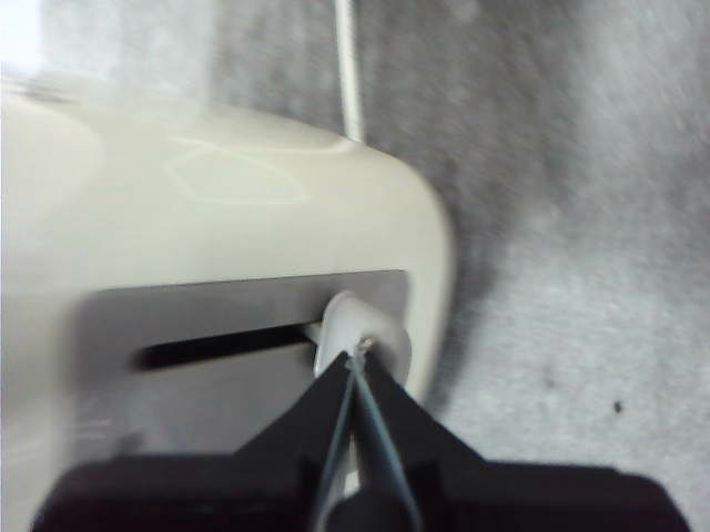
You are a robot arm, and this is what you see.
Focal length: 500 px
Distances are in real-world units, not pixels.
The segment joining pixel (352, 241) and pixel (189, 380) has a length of 6.1 cm.
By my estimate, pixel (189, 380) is 12.3 cm from the camera.
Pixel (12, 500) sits 10.3 cm from the camera.
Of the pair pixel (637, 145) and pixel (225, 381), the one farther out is pixel (637, 145).
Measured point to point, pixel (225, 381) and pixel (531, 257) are 11.6 cm apart.
